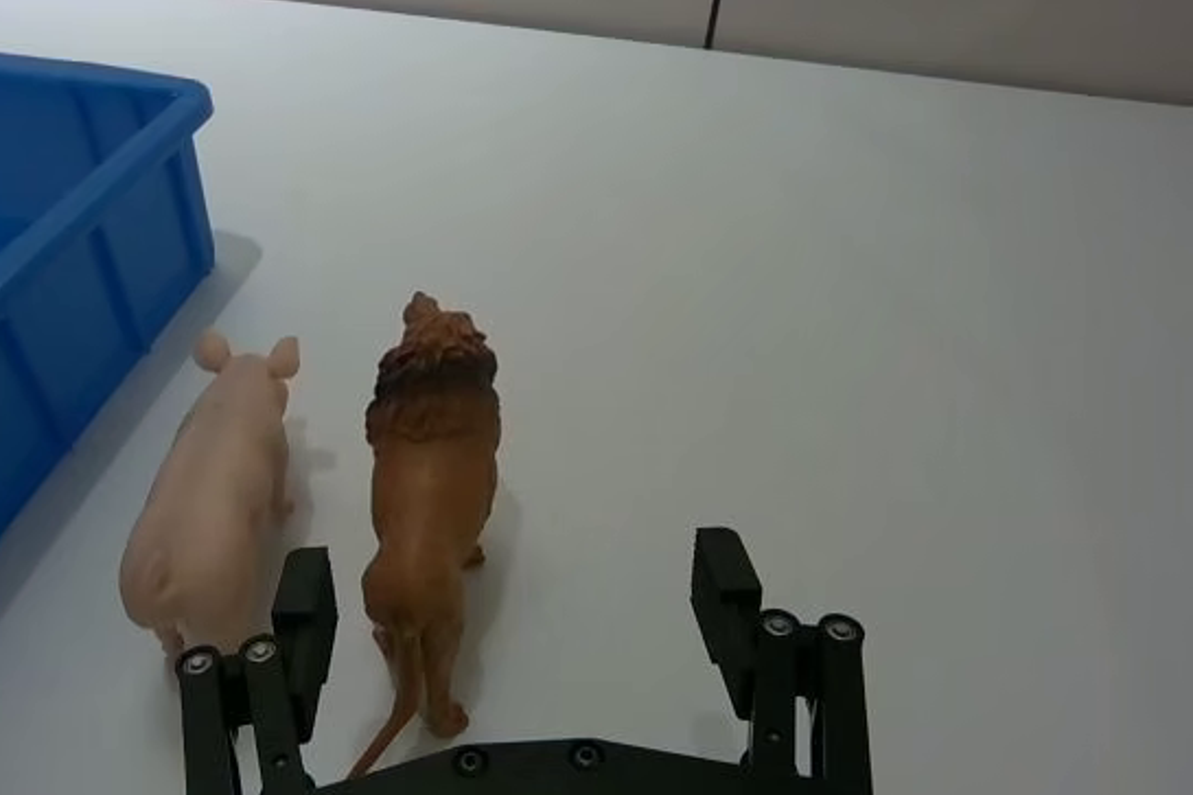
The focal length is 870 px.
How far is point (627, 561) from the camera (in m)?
0.255
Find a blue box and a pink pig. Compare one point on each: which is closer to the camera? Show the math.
Blue box: pixel (14, 314), depth ~ 23.6 cm
Pink pig: pixel (189, 577), depth ~ 19.9 cm
Compare the depths: 19.9 < 23.6
Answer: pink pig
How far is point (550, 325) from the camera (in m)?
0.334
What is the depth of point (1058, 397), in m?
0.310
